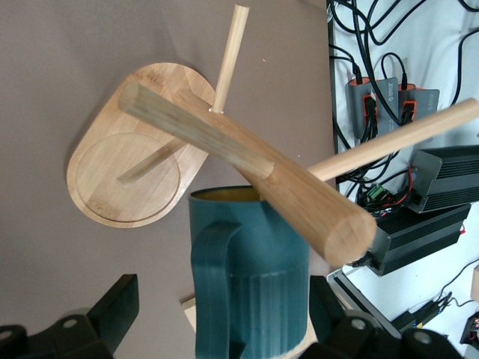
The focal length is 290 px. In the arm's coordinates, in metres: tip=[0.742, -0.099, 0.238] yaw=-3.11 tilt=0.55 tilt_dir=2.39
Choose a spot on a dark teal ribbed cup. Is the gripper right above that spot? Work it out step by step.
Dark teal ribbed cup: pixel (250, 265)
Where the gripper would land: (223, 292)
Gap right in the image ≈ 0.015 m
Gap up in the image ≈ 0.019 m
Image right, in the arm's axes = (cos(yaw), sin(yaw)) = (cos(-3.11), sin(-3.11)) = (-1.000, -0.032)
Image up, in the arm's axes = (-sin(yaw), cos(yaw)) = (0.032, -1.000)
Move = gap right × image right + gap up × image up = 0.015 × (-1.000, -0.032) + 0.019 × (0.032, -1.000) = (-0.014, -0.019) m
New position = tip + move = (0.742, -0.099) + (-0.014, -0.019) = (0.728, -0.118) m
Length of the move = √((-0.014)² + (-0.019)²) = 0.024 m
Lined up (within 0.02 m)? 0.024 ≥ 0.02, so no
